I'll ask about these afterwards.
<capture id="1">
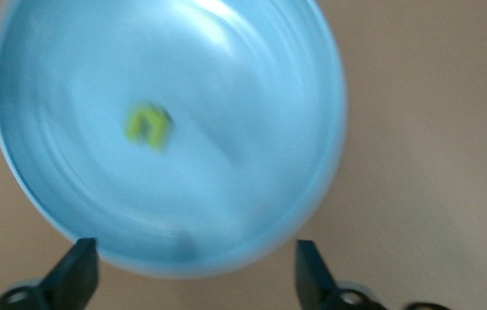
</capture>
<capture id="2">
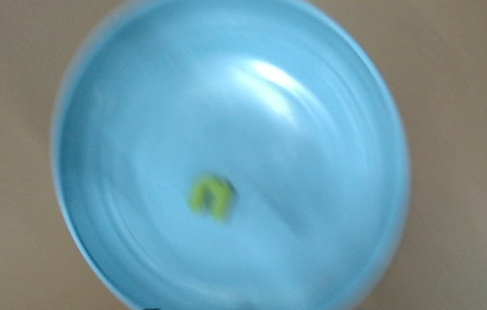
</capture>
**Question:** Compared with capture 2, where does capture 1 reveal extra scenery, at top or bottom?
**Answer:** bottom

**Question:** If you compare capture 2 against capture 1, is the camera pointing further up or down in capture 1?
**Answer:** down

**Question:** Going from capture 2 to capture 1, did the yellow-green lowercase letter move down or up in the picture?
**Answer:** up

